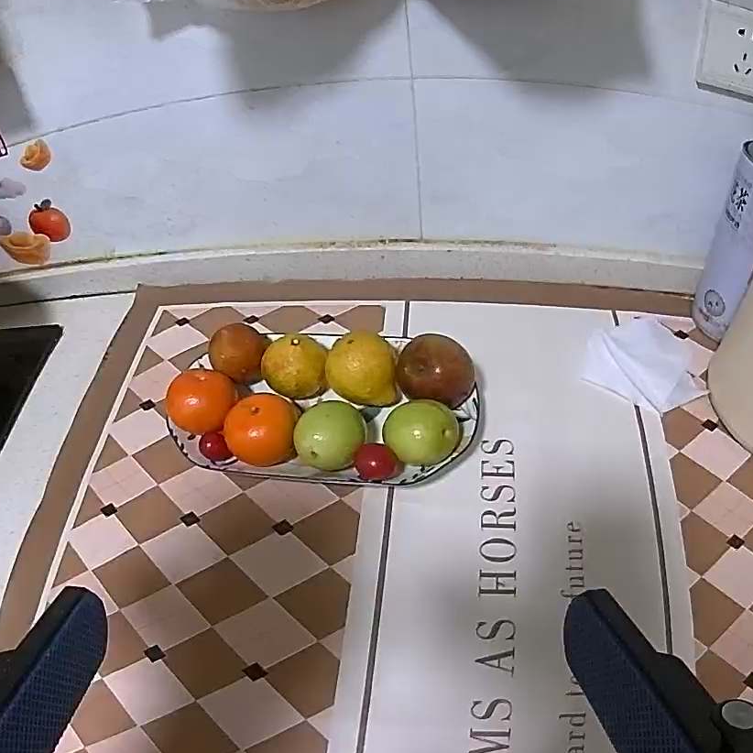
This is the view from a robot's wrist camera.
- Would lifting the spray can at (750, 222) straight up in the picture leave it on the left side of the image?
= no
- If a robot asked for the rightmost of the spray can at (750, 222) and the dark red fruit at (434, 369) picked the spray can at (750, 222), did it make a mistake?
= no
- Suppose the picture is reflected across a vertical line. Would the dark red fruit at (434, 369) then sit to the right or left of the white tissue at (635, 360)?
= right
- In top-left-origin pixel coordinates, would checking whether the y of the spray can at (750, 222) exceeds the y of the white tissue at (635, 360) return true?
= no
